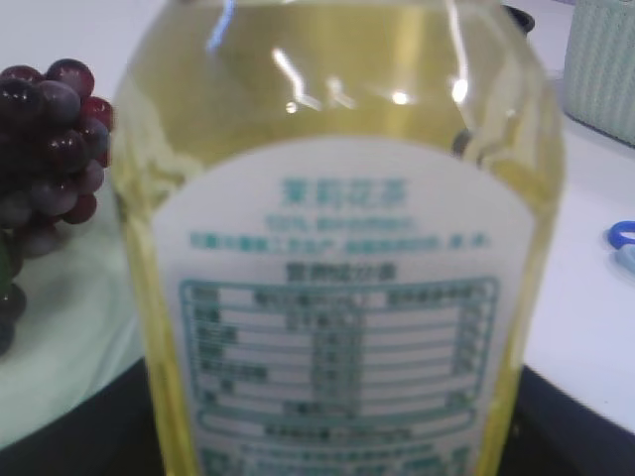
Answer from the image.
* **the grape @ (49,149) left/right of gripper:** left
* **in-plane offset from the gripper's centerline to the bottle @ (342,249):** right 0.0 cm; up 5.4 cm
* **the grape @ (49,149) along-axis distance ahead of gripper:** 9.6 cm
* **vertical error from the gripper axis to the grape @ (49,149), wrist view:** up 3.2 cm
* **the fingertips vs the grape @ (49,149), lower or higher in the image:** lower
